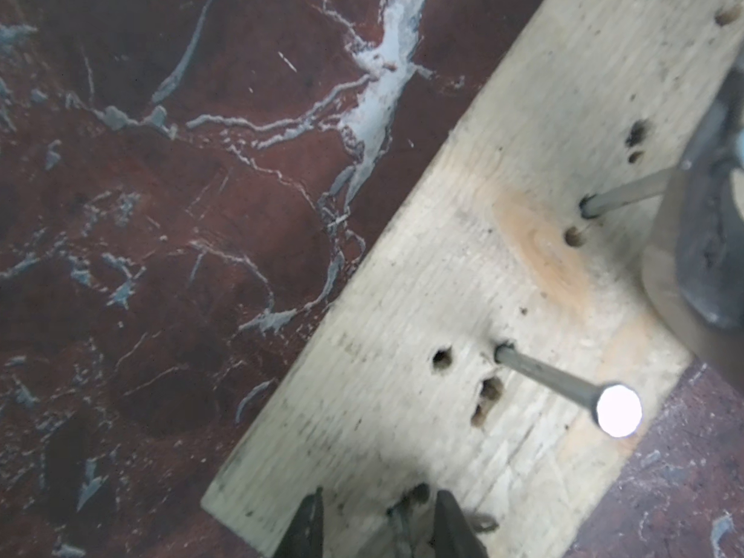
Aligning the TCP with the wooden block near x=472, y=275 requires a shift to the right.
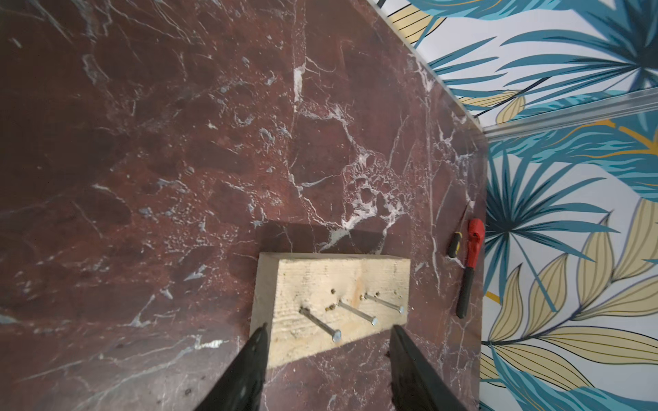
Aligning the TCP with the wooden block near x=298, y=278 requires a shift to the left.
